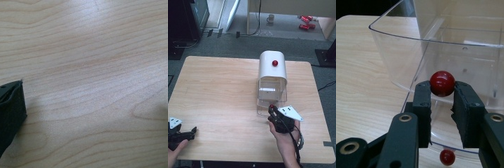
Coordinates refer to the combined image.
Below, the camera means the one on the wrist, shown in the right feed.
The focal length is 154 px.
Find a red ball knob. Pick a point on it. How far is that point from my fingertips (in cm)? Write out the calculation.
Where the fingertips would meet: at (441, 93), depth ≈ 11.2 cm
Red ball knob: at (441, 82), depth ≈ 10.1 cm
Forward = object depth - fingertip depth = 10.1 - 11.2 = -1.1 cm
Right of the fingertips ≈ -0.1 cm
Down from the fingertips ≈ -0.8 cm
Straight-line distance = √(forward² + right² + down²) = √((-1.1)² + (-0.1)² + (-0.8)²) = 1.4 cm
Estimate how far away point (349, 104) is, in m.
0.28
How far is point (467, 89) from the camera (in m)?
0.09
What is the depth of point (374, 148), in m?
0.06
